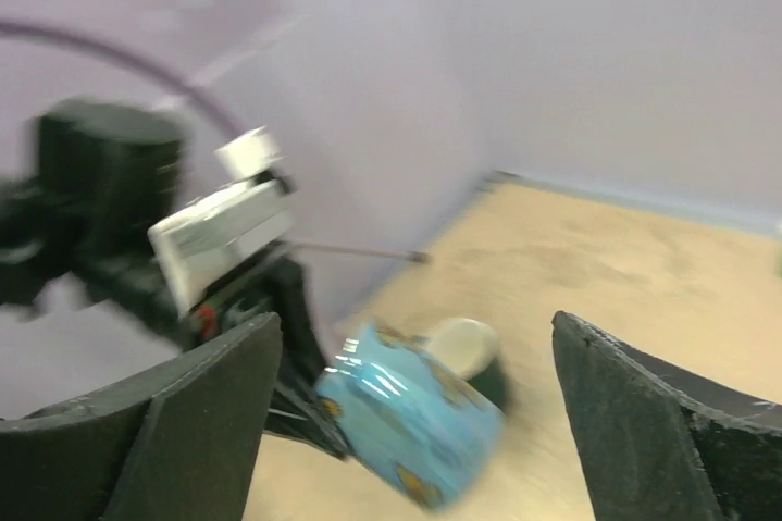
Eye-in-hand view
Looking through the camera, the blue mug is about twenty-eight centimetres away.
Edge to edge, the blue mug spans eleven centimetres.
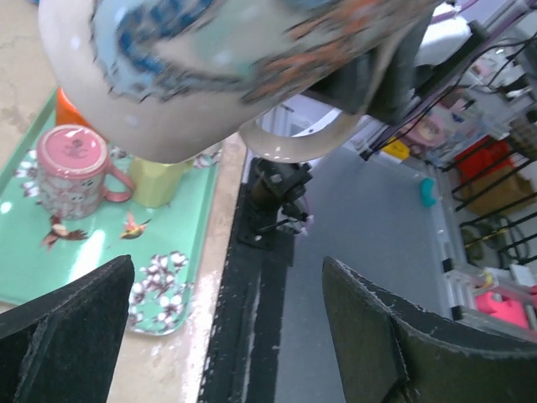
Looking through the camera, the tray is about forty-seven centimetres away.
Edge to edge, the pink cup spans ten centimetres.
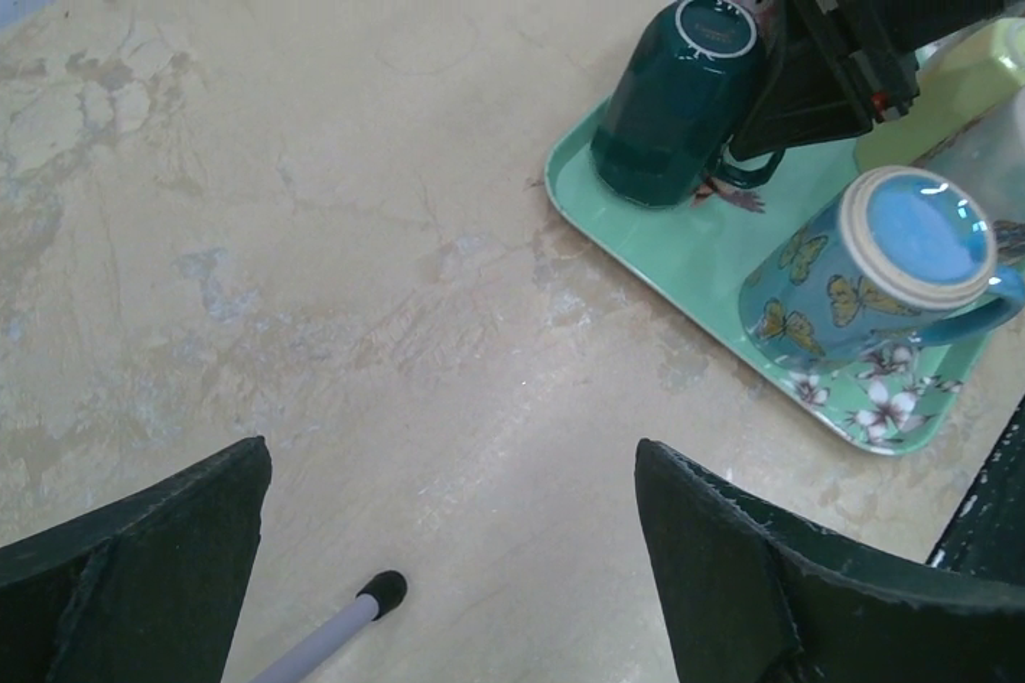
Looking through the camera, the mug at pixel (x=868, y=280) is about thirty-one centimetres away.
Edge to edge, the mug at pixel (x=868, y=280) spans nine centimetres.
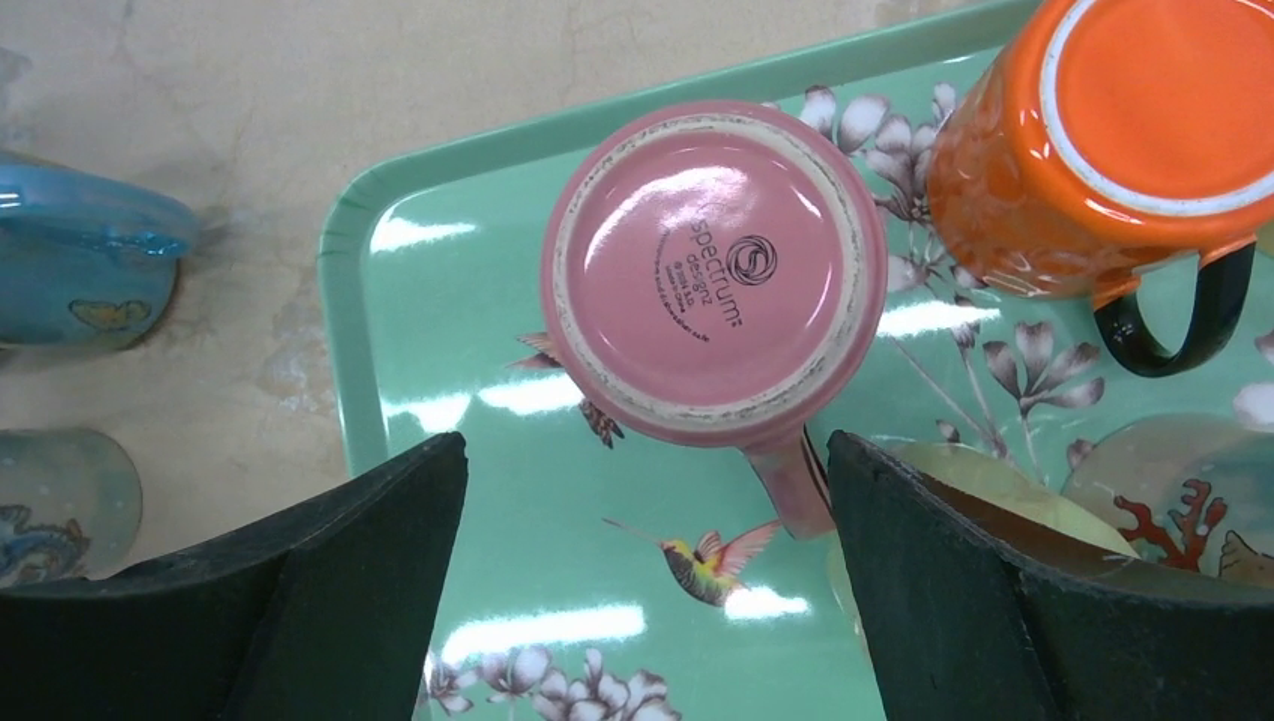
Looking through the camera, the base-up pink mug at pixel (x=714, y=263) is about sixteen centimetres away.
Edge to edge, the base-up pink mug at pixel (x=714, y=263) spans eight centimetres.
